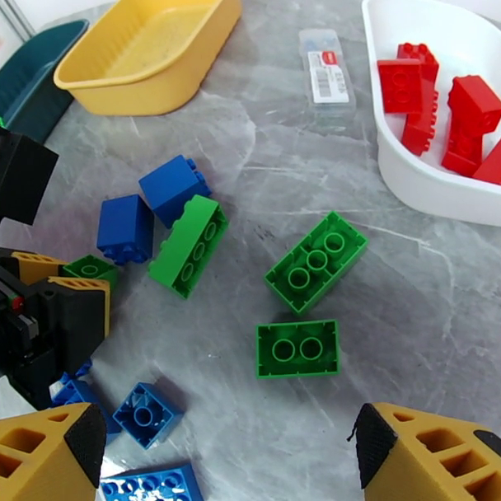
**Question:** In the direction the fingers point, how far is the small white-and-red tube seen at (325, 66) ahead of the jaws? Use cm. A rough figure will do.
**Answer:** 26

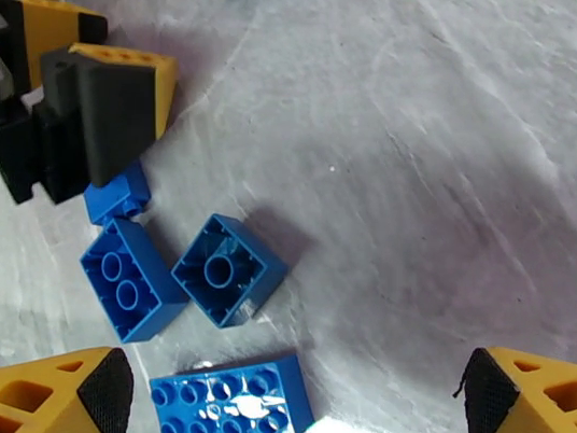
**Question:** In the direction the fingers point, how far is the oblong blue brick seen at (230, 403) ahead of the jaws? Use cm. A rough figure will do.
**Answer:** 3

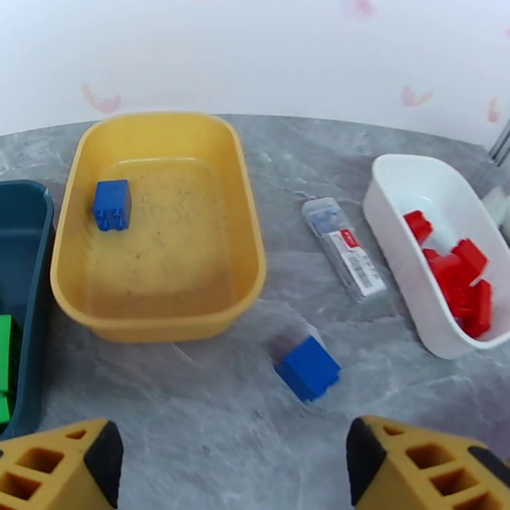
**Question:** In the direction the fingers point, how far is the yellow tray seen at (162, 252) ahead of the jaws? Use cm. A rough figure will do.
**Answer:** 24

